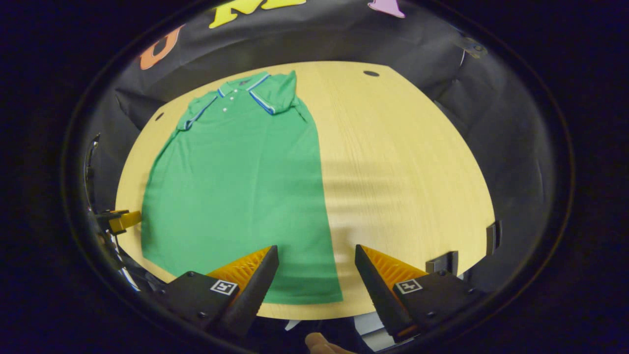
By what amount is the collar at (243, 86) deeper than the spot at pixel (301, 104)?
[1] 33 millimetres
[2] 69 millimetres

[2] 69 millimetres

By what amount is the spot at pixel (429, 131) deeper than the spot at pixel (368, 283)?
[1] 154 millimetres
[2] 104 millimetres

[1] 154 millimetres

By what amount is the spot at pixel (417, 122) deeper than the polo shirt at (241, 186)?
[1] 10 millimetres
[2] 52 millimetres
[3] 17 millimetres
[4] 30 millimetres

[2] 52 millimetres

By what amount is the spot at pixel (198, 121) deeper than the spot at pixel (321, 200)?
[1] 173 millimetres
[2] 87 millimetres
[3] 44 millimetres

[2] 87 millimetres

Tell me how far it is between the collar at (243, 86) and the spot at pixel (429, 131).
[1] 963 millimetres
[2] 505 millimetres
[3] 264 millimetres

[2] 505 millimetres

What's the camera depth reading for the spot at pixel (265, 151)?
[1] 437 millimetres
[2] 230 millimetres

[2] 230 millimetres

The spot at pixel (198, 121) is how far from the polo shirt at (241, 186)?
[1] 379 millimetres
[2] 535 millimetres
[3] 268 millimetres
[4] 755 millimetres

[3] 268 millimetres

